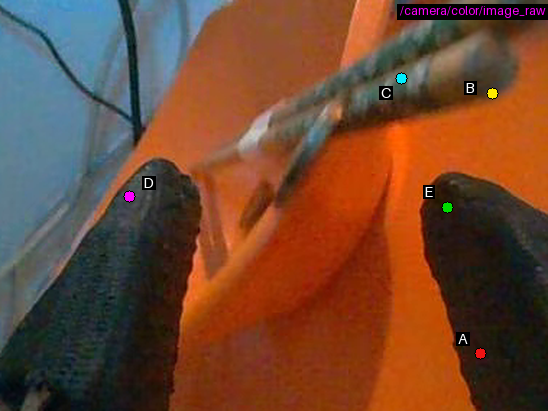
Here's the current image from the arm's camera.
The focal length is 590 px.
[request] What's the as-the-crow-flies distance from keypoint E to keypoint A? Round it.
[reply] Around 1 inch
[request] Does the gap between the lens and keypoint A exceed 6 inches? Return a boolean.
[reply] False
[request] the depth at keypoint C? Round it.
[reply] Around 3 inches
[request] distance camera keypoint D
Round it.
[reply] Around 3 inches
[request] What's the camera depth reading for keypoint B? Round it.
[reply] Around 2 inches
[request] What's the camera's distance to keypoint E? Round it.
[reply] Around 4 inches
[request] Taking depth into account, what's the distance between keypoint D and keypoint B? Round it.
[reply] Around 2 inches
